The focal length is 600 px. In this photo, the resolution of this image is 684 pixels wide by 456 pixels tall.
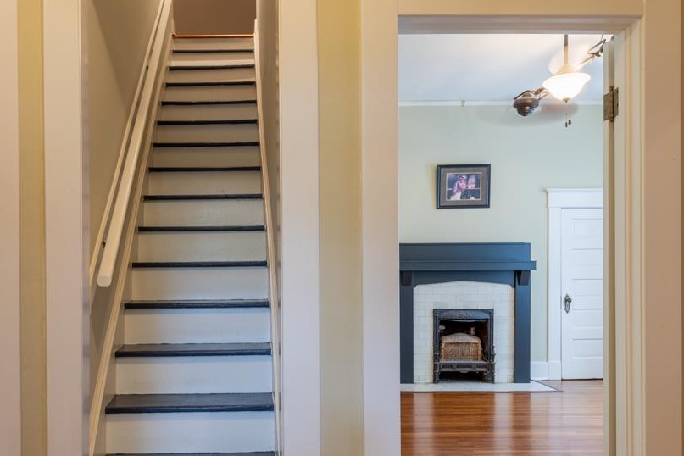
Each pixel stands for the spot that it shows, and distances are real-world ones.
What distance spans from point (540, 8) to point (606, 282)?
975 millimetres

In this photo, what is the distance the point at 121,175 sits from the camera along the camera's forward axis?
2.81 metres

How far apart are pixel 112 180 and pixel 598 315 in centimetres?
561

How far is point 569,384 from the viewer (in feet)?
20.5

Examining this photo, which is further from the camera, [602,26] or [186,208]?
[186,208]

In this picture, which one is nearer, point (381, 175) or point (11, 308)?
point (11, 308)

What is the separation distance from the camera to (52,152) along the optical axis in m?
1.76

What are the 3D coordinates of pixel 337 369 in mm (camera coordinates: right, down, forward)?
(-24, 466, 1941)

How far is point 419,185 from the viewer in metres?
6.38

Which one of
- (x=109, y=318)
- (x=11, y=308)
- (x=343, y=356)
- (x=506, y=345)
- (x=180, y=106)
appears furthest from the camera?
(x=506, y=345)

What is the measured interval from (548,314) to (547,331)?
0.60 feet

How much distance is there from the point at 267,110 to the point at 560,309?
4209 mm

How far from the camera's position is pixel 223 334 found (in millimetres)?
2635

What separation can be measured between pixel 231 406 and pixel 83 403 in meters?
0.59

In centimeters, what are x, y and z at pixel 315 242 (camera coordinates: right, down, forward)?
(-10, 5, 194)

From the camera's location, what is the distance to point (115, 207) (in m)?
2.50

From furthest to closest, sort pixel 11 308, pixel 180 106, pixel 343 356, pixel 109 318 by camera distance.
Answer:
pixel 180 106, pixel 109 318, pixel 343 356, pixel 11 308

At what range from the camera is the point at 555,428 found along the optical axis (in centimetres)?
443

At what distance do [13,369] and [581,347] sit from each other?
6.03 meters

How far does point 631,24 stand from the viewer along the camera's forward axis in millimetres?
2238

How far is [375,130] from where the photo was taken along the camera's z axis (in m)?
1.99

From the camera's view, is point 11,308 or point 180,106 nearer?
point 11,308

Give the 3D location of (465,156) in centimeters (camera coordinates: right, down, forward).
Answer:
(120, -70, 648)
